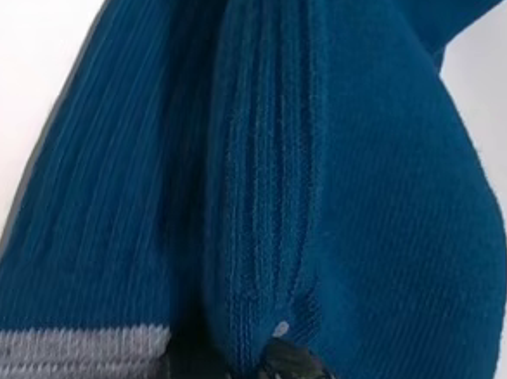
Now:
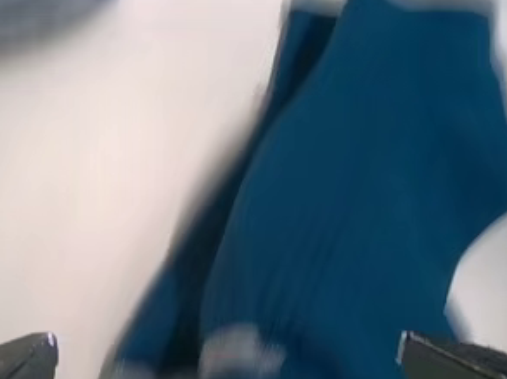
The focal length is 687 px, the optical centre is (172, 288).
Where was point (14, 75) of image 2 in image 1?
out of view
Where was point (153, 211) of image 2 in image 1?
out of view
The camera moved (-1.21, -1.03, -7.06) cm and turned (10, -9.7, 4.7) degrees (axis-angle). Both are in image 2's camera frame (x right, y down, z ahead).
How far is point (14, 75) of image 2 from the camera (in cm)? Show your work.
Match in image 1: out of view, so can't triangulate
Depth ≈ 18.5 cm
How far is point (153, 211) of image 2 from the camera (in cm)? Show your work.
Match in image 1: out of view, so can't triangulate
Depth ≈ 18.0 cm
